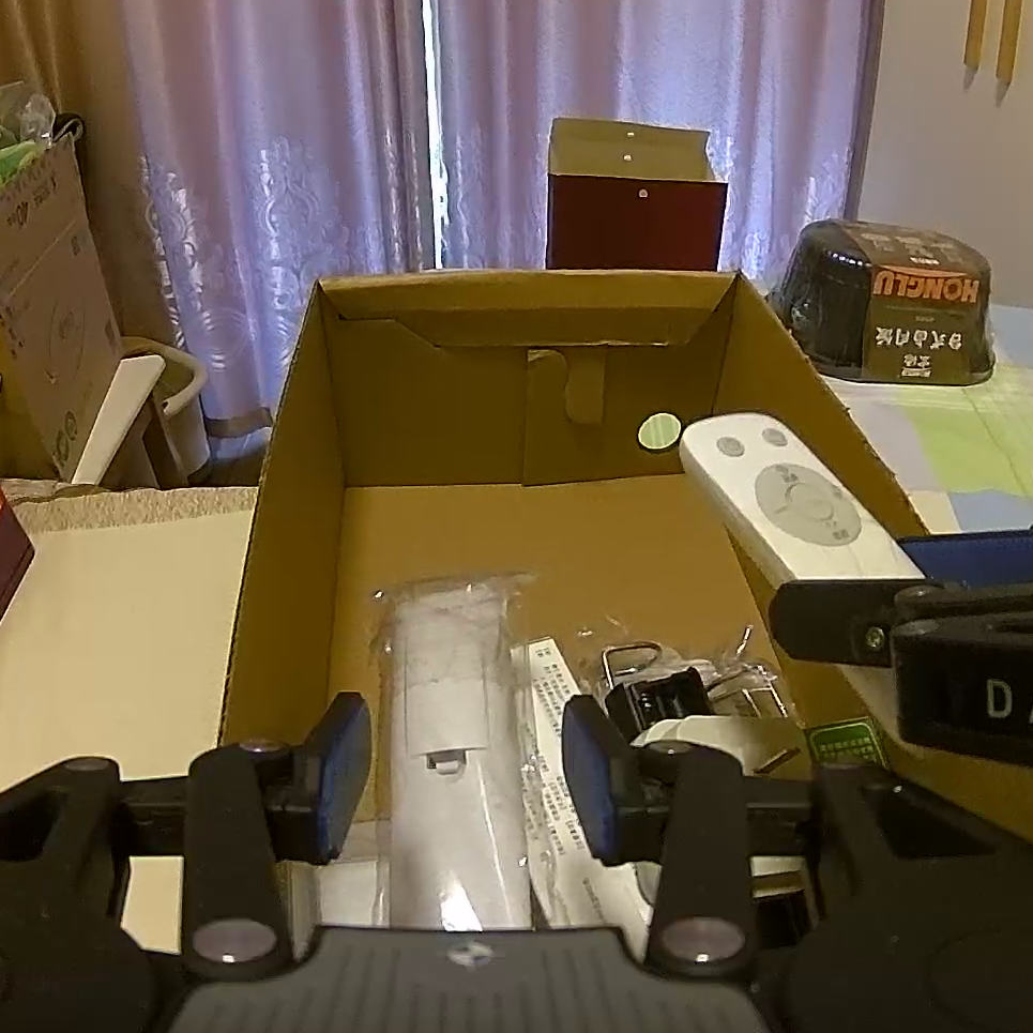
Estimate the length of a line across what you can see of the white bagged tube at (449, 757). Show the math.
Real size ~ 3.8 cm
Endpoints: (390, 761), (521, 753)
Apparent size = sqrt((521 - 390)**2 + (761 - 753)**2) = 131 px
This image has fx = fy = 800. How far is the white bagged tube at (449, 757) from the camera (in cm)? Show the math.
Distance from the camera = focal length * real size / apparent size = 800 * 3.8 / 131 = 23.2 cm
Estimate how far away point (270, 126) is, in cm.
132.9
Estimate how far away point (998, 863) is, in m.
0.061
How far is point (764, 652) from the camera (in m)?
0.354
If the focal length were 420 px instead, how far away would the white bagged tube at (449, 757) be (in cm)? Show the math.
Distance from the camera = focal length * real size / apparent size = 420 * 3.8 / 131 = 12.2 cm
